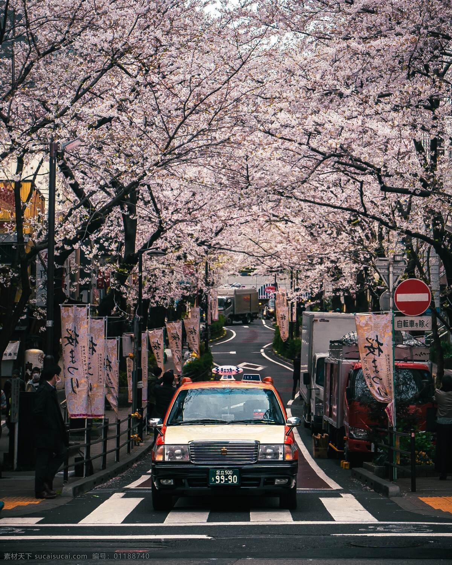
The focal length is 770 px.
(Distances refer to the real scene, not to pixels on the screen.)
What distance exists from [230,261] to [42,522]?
44106 millimetres

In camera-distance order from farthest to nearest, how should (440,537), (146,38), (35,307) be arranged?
(35,307)
(146,38)
(440,537)

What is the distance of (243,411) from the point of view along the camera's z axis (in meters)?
10.5

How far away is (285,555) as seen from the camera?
281 inches

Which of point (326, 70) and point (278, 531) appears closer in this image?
point (278, 531)

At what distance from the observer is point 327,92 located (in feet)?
55.8

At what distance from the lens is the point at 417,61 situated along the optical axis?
15242mm

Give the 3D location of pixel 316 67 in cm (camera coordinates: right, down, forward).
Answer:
(202, -481, 1709)

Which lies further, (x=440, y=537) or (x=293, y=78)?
(x=293, y=78)

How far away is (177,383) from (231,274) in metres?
36.6

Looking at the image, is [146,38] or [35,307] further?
[35,307]

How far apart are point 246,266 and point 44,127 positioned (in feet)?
125

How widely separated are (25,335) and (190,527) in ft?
68.1

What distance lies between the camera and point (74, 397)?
1372cm

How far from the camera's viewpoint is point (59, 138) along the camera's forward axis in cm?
1502

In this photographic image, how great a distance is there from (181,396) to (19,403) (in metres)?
4.57

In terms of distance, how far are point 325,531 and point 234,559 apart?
5.77 feet

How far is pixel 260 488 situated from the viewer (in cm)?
945

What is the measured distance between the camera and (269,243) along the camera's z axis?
4178 centimetres

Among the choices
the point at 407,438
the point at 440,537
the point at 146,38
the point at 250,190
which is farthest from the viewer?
the point at 250,190

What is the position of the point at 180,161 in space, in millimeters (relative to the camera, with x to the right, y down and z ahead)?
(-991, -2623, 16578)

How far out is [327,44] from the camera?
1722cm

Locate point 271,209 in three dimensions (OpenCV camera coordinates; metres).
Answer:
(1.45, -2.34, 24.48)
